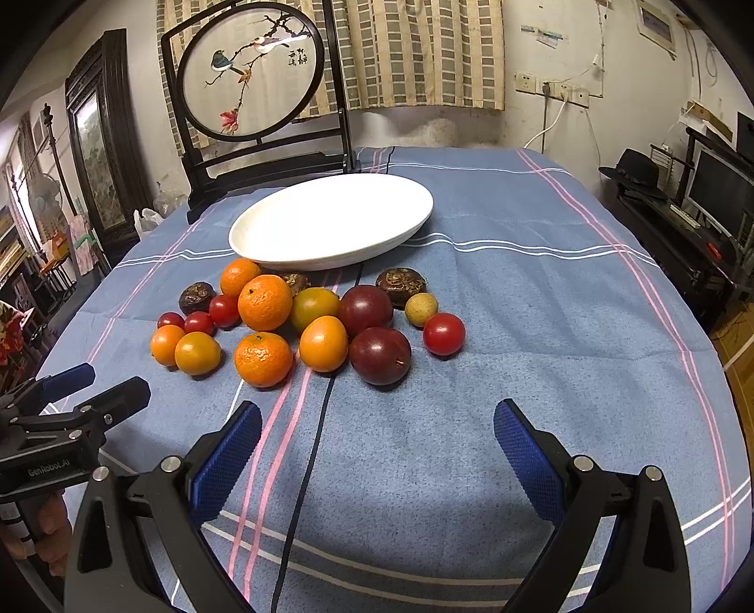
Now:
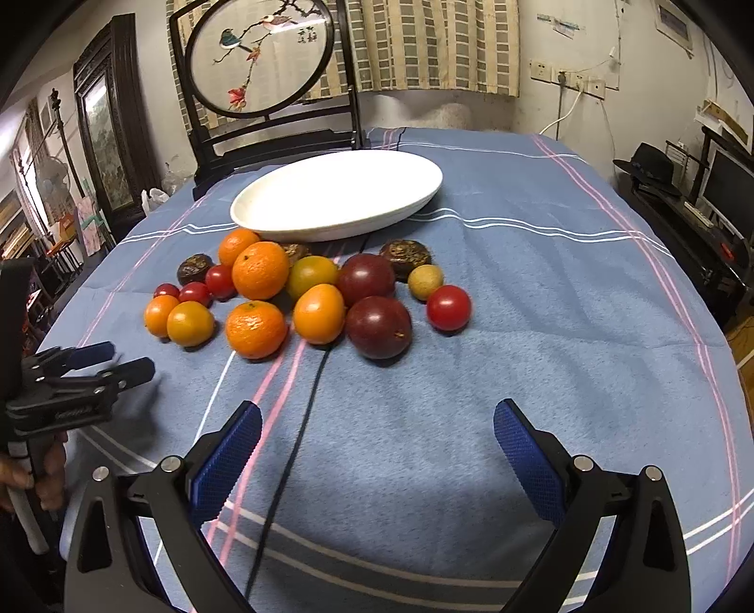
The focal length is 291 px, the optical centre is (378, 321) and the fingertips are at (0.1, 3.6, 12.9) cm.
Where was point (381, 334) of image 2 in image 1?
[383, 363]
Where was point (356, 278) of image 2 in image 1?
[357, 310]
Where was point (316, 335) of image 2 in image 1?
[321, 364]
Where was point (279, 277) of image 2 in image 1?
[283, 310]
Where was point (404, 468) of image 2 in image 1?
[409, 484]
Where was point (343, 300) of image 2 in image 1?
[346, 330]
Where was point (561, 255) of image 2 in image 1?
[548, 274]
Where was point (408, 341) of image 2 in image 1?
[407, 367]
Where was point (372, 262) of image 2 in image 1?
[370, 293]
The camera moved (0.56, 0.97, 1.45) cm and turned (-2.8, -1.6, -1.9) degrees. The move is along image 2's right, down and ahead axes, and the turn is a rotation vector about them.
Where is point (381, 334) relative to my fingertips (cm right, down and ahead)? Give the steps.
Same point in image 1: (383, 363)
Lens distortion: small
Corrected for the turn = (383, 363) rotated by (2.8, 1.6, 1.9) degrees = (390, 349)
Parallax in y = 349 - 334 = 15 px
Pixels from centre = 349 - 321 = 28 px
Depth = (focal length * move down - pixels from centre * move ahead) / parallax = (291 * 0.97 - 28 * 1.45) / 15 = (282.27 - 40.6) / 15 = 241.67 / 15 = 16.1 cm
Right of the camera = (x - centre x) * depth / focal length = (381 - 378) * 16.1 / 291 = 0.2 cm
Down from the camera = (y - centre y) * depth / focal length = (334 - 321) * 16.1 / 291 = 0.7 cm
Offset = (right, down, depth) - fingertips = (0.2, 0.7, 16.1) - (0.1, 3.6, 12.9) = (0.1, -2.9, 3.2) cm
Between the fingers? no
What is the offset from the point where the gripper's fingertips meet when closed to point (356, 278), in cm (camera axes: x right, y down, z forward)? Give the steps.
Same point in image 1: (357, 310)
Lens distortion: small
Corrected for the turn = (357, 310) rotated by (2.8, 1.6, 1.9) degrees = (366, 295)
Parallax in y = 295 - 278 = 17 px
Pixels from centre = 295 - 321 = -26 px
Depth = (focal length * move down - pixels from centre * move ahead) / parallax = (291 * 0.97 - (-26) * 1.45) / 17 = (282.27 - (-37.7)) / 17 = 319.97 / 17 = 18.8 cm
Right of the camera = (x - centre x) * depth / focal length = (356 - 378) * 18.8 / 291 = -1.4 cm
Down from the camera = (y - centre y) * depth / focal length = (278 - 321) * 18.8 / 291 = -2.8 cm
Offset = (right, down, depth) - fingertips = (-1.4, -2.8, 18.8) - (0.1, 3.6, 12.9) = (-1.5, -6.4, 5.9) cm
Between the fingers? no
